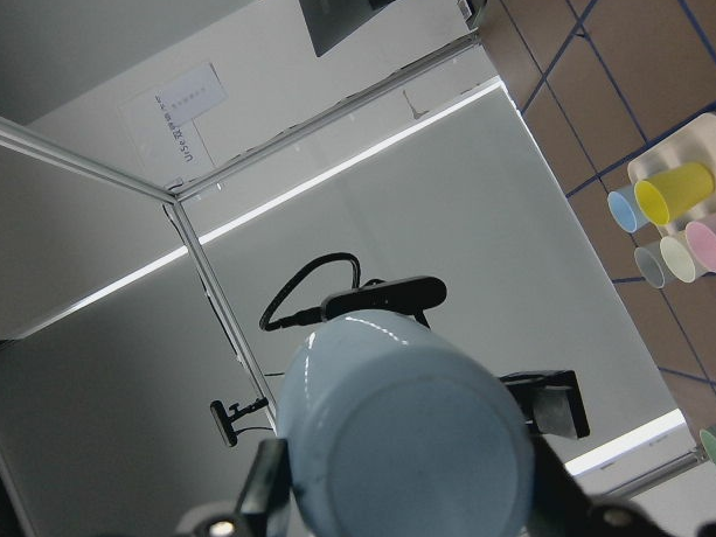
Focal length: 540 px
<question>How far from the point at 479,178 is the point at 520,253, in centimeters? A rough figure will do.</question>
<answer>40 centimeters.</answer>
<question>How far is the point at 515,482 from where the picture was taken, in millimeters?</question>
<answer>132 millimeters.</answer>
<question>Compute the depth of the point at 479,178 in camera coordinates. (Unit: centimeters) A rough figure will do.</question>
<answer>255 centimeters.</answer>
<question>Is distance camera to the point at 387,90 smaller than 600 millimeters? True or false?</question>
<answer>False.</answer>
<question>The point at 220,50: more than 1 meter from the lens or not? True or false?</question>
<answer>True.</answer>
